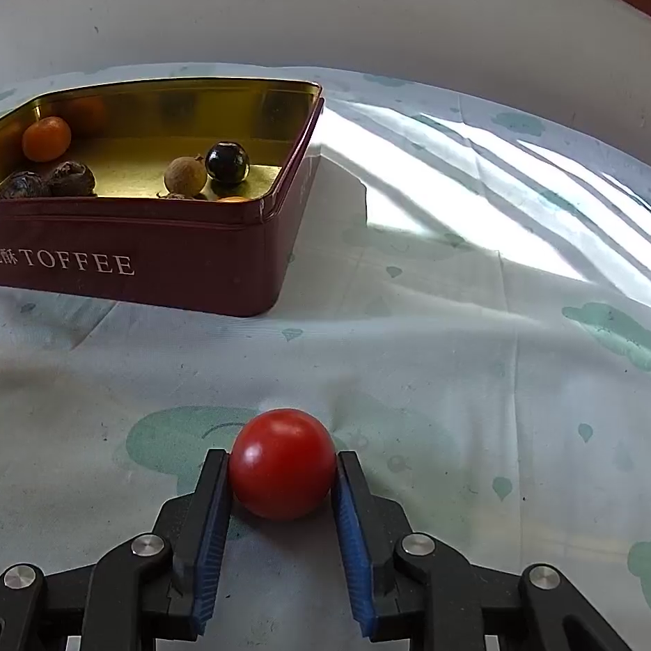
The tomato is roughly 3 cm across.
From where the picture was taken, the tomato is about 10 cm away.
